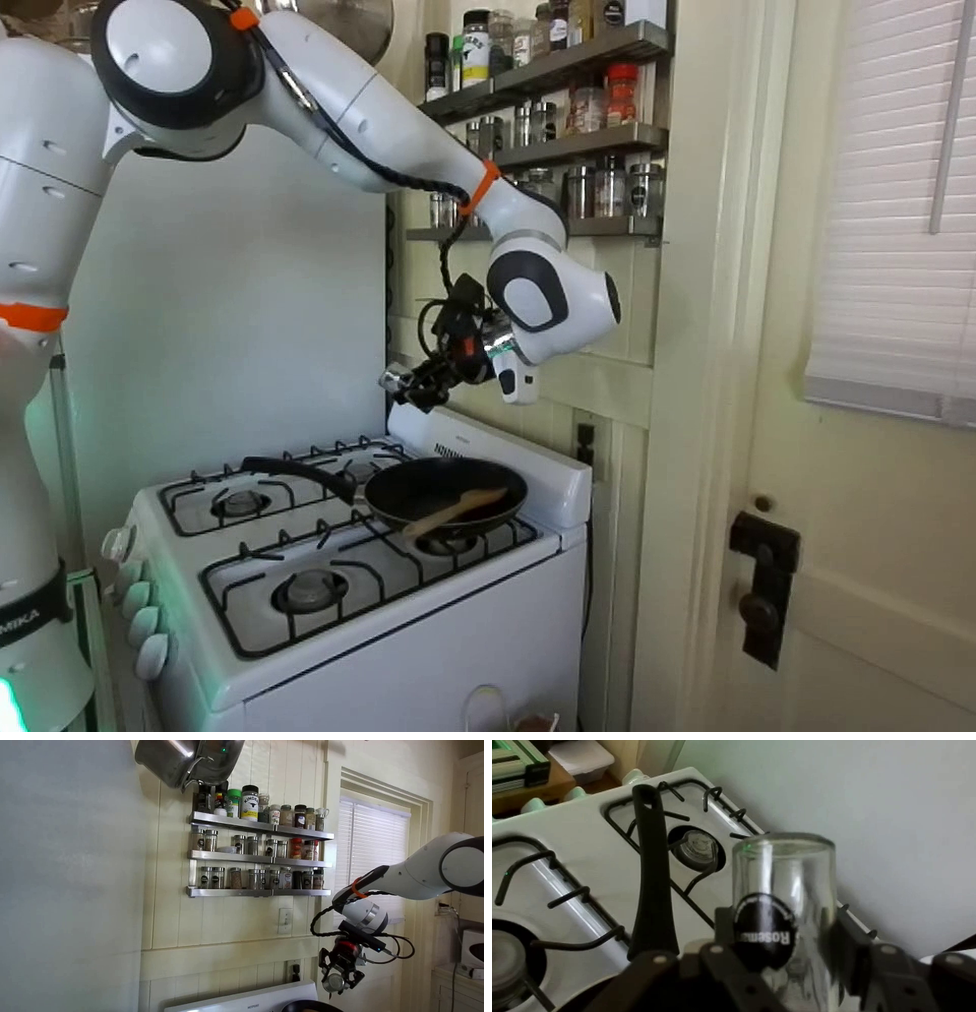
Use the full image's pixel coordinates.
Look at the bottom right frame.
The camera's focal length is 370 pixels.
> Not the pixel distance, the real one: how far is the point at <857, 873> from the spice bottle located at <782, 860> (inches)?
around 22.0 inches
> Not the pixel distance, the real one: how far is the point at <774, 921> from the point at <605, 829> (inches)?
around 15.3 inches
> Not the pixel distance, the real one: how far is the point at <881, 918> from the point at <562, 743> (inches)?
around 71.1 inches
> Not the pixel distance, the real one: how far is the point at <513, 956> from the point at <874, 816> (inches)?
around 21.8 inches
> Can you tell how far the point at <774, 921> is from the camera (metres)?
around 0.145 metres
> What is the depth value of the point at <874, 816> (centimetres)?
around 62.9 centimetres
